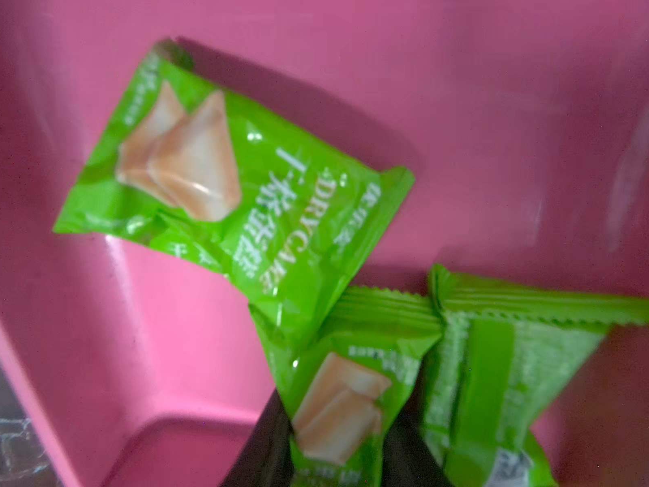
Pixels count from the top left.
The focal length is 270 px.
| closer to camera (point 67,458 vs point 376,423) | Point 376,423 |
| depth at point 557,30 | 6 cm |
| depth of point 447,190 | 7 cm |
| spatial distance point 376,423 to point 296,248 | 4 cm |
| point 16,131 depth (from camera) | 7 cm |
| point 296,248 z-depth | 6 cm |
| depth to point 208,256 | 7 cm |
